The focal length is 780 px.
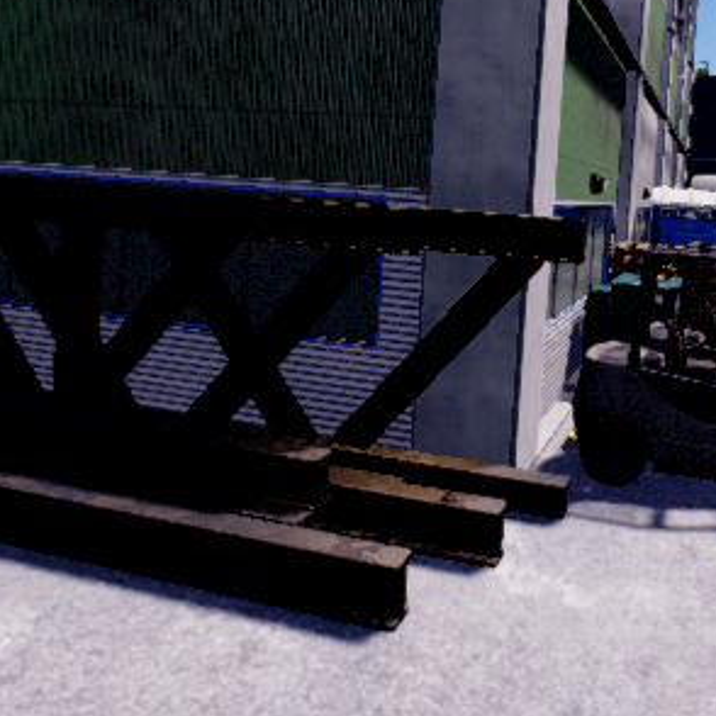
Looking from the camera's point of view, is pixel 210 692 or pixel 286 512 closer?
pixel 210 692

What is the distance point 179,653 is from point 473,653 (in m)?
1.63

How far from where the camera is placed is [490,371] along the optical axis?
694cm

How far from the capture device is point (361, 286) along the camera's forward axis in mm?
7718

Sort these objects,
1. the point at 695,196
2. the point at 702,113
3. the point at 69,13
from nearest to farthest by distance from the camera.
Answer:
1. the point at 69,13
2. the point at 695,196
3. the point at 702,113

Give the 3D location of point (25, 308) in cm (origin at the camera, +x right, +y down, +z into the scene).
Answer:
(-353, -65, 937)

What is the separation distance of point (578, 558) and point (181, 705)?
2859 millimetres

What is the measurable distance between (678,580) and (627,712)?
62.0 inches

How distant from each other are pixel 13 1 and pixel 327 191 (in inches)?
171

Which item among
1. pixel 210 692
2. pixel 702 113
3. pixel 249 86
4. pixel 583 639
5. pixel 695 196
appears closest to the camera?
pixel 210 692

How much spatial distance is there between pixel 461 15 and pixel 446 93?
70cm

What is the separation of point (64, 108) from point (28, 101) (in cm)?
49

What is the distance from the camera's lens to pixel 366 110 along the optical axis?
23.7ft

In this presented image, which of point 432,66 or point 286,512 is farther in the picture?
point 432,66

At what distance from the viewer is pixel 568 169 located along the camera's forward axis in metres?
8.97

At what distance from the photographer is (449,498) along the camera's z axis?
5.97 m

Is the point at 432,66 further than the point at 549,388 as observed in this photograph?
No

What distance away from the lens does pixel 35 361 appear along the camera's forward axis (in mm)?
9435

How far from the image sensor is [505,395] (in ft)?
22.7

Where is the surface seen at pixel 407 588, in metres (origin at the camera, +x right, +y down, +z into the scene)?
(0.38, 1.48, 5.56)

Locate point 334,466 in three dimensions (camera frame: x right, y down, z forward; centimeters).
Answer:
(-13, 85, 689)

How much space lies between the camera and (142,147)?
8385 mm

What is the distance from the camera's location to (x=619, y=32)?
32.9ft
